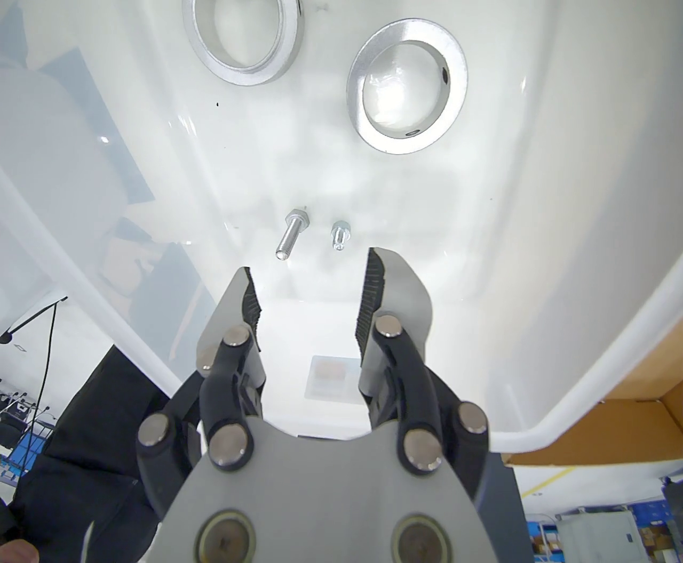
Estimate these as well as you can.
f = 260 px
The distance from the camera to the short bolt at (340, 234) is 6 inches.
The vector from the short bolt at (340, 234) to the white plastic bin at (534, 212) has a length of 5 inches.
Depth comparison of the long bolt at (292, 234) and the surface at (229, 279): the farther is the surface at (229, 279).
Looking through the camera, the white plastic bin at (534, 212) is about 6 inches away.
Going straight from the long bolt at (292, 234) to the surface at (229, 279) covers 3 inches.
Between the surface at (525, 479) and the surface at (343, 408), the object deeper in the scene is the surface at (525, 479).
